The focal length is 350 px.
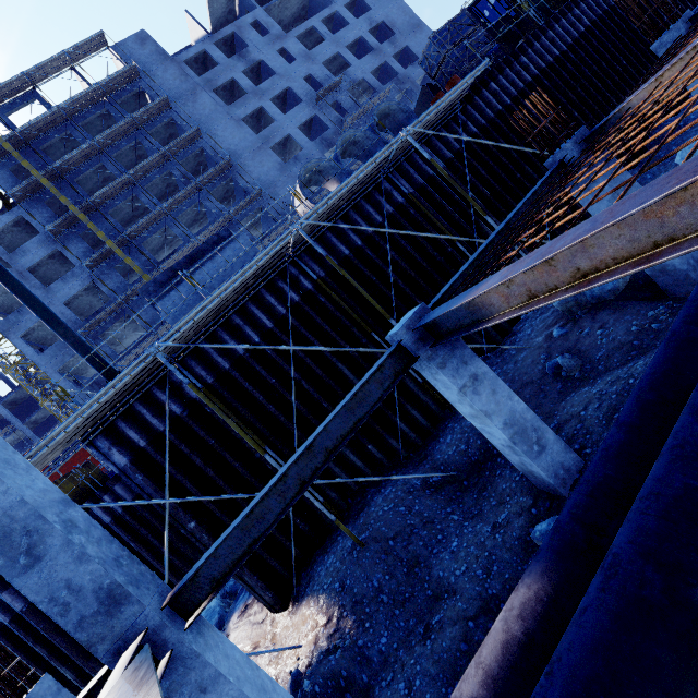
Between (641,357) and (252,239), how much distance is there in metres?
33.0

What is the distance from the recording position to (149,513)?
48.1 ft

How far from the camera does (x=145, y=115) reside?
32.4 m

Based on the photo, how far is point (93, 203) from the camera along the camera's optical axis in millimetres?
30062

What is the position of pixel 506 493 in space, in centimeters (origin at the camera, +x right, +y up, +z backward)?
(287, -263, -636)

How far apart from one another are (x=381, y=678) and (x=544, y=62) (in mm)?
18838

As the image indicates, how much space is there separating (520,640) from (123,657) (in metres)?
4.02

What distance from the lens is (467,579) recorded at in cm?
561

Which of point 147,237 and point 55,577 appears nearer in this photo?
point 55,577

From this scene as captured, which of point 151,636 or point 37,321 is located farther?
point 37,321

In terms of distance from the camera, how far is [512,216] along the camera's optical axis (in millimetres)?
5957

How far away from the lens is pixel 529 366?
8344mm

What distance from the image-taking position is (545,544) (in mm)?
4016

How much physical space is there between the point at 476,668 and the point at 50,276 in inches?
1656

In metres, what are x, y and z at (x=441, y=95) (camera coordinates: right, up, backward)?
(3.36, 9.25, -12.73)

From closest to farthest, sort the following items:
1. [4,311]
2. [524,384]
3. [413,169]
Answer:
[524,384] < [413,169] < [4,311]

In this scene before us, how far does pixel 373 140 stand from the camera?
11422 millimetres

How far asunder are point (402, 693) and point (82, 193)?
40.3m

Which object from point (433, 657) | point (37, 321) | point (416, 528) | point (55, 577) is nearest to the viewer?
point (55, 577)

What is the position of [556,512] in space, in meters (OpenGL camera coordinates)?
(3.14, -2.46, -5.27)

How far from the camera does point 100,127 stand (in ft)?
112

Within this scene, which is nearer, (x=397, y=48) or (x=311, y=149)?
(x=311, y=149)

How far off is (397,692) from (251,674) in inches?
90.0
